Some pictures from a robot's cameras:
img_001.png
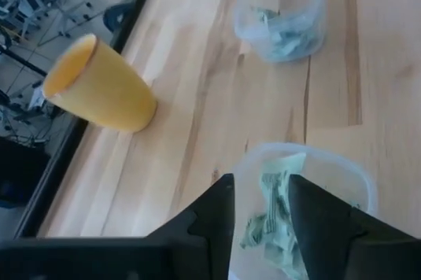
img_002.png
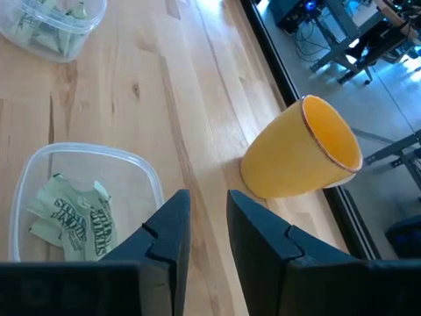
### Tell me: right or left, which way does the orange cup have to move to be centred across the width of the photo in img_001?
right

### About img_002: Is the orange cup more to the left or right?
right

